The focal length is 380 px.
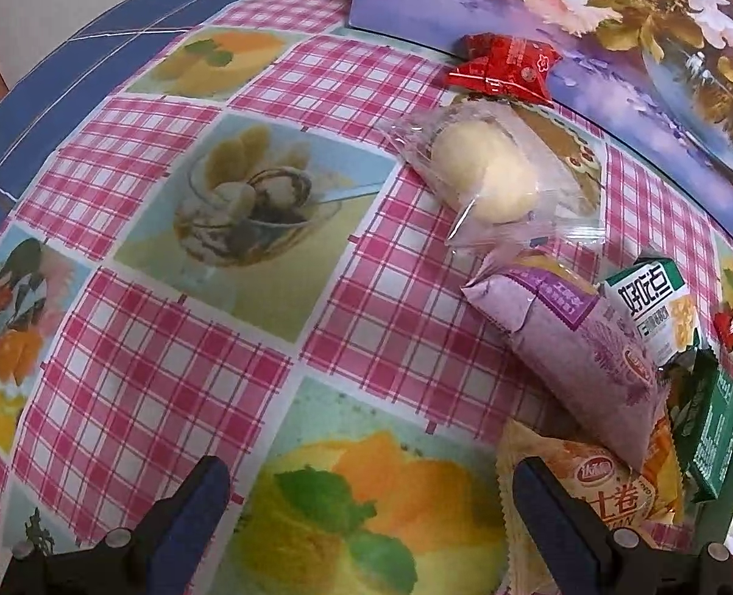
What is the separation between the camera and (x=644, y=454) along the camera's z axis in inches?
3.90

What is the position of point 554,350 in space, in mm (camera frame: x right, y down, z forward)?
(68, 17, 123)

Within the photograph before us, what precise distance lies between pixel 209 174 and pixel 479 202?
143mm

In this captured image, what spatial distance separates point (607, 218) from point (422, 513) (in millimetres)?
203

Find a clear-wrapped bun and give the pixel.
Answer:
(487, 174)

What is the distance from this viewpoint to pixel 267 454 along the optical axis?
13.4 centimetres

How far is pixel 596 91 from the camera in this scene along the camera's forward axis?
0.729ft

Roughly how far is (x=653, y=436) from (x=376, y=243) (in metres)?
0.15

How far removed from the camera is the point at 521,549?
0.10 m

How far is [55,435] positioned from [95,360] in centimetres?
4.5

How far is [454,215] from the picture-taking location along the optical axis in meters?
0.19

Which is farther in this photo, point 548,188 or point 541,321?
point 548,188

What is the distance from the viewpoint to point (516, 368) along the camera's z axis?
0.511 feet

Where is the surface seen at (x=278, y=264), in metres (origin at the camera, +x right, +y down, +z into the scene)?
(-0.040, -0.016, 0.169)

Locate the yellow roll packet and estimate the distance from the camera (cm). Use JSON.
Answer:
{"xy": [602, 488], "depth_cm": 9.9}

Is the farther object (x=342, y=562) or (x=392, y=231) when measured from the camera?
(x=392, y=231)

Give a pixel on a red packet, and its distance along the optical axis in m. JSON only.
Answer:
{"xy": [505, 64], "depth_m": 0.193}

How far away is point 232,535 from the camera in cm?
11.9

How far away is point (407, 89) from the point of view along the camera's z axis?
23.1 cm

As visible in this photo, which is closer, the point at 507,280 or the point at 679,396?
the point at 507,280
